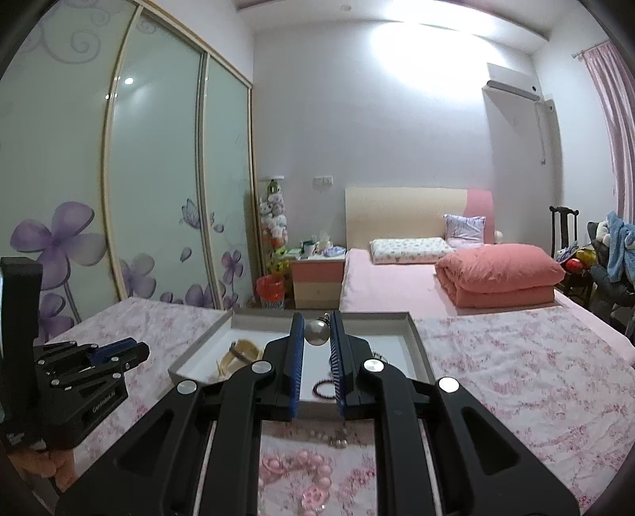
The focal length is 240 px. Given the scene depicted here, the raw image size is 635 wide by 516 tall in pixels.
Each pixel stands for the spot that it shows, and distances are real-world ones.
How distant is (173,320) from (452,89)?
2.771 meters

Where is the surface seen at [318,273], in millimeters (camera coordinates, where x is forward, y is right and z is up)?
(2013, 13, -127)

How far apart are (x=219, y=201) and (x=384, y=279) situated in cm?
129.4

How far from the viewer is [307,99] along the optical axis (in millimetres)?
2009

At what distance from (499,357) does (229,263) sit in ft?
6.089

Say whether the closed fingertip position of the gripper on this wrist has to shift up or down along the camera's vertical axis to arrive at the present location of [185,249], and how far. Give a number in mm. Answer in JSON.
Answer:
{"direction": "up", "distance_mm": 88}

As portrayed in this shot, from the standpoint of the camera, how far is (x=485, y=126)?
5.765ft

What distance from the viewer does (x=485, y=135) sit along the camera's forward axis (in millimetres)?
1783

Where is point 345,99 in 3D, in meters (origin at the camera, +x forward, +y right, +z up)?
(1.956, 0.270, 1.495)

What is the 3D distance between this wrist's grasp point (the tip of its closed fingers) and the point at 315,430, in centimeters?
16.1

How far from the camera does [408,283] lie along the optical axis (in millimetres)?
1369

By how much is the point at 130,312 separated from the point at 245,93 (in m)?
2.310

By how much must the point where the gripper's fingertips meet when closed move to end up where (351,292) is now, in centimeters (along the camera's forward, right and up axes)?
(120.2, 18.4, -15.5)

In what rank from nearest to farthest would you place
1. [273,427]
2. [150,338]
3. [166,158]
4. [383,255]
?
[273,427], [150,338], [166,158], [383,255]

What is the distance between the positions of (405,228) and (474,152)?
3.566 ft

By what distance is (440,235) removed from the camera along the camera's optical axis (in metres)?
2.014

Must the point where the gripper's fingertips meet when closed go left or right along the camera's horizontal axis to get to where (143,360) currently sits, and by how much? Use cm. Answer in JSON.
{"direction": "left", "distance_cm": 15.8}

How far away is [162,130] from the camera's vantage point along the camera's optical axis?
1047 mm

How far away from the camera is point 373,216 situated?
82.83 inches

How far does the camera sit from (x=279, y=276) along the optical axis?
84.44 inches

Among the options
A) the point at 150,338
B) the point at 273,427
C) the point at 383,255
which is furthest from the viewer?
the point at 383,255

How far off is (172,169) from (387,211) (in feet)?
5.640

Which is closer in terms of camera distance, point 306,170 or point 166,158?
point 166,158

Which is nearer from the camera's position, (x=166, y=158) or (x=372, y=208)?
(x=166, y=158)

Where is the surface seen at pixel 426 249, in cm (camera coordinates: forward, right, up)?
(172.9, 83.0, 6.3)

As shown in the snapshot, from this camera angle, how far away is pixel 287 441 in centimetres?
19.3

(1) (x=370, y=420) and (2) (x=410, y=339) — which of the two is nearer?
(1) (x=370, y=420)
